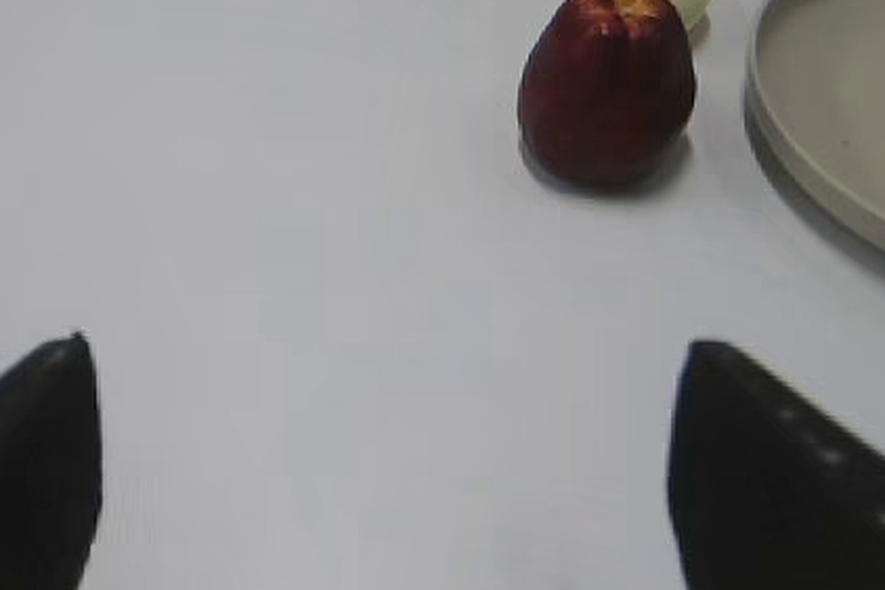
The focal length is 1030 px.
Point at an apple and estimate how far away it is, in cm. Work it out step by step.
Position in the image: (609, 82)
Endpoints: (550, 175), (666, 0)
Span in the image = sqrt((666 - 550)^2 + (175 - 0)^2) = 210 px
Real span: about 9.0 cm
Distance = focal length * real span / span in the image = 1030 * 9.0 / 210 = 44.1 cm
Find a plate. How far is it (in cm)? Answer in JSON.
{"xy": [862, 156], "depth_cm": 45.8}
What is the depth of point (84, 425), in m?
0.113
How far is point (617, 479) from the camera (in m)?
0.363
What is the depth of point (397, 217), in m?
0.445
